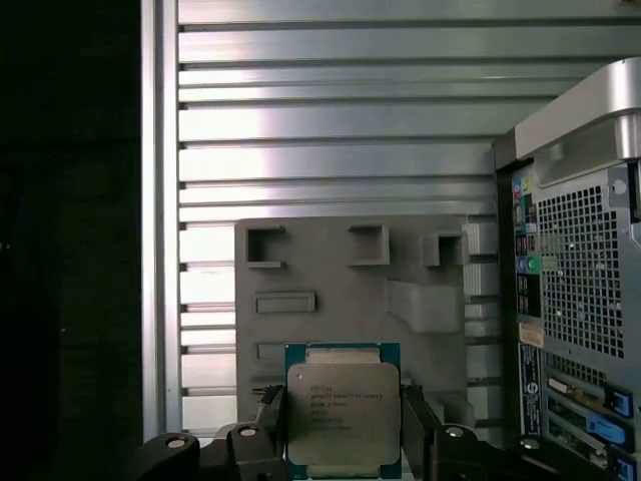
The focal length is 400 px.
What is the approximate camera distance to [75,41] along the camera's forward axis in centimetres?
123.4

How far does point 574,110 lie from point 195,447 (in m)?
0.290

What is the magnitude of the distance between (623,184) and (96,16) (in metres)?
1.501

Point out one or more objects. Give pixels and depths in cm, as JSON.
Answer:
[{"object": "cpu", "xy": [343, 414], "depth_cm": 14.9}]

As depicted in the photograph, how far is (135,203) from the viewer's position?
1.225 m

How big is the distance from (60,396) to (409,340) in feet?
4.138

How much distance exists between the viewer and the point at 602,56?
15.53 inches

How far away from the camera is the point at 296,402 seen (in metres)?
0.150

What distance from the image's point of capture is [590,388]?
276mm

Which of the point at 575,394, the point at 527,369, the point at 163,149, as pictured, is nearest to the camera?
the point at 575,394

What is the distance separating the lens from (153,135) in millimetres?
388

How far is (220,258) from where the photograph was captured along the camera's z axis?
0.385 meters

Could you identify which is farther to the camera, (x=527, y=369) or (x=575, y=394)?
(x=527, y=369)

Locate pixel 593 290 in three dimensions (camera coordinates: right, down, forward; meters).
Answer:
(0.186, 0.030, 0.267)

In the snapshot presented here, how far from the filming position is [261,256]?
37.9 centimetres

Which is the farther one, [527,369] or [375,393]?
[527,369]

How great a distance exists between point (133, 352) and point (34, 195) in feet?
1.898

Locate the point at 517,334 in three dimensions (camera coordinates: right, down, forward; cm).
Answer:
(18.4, 8.2, 36.6)
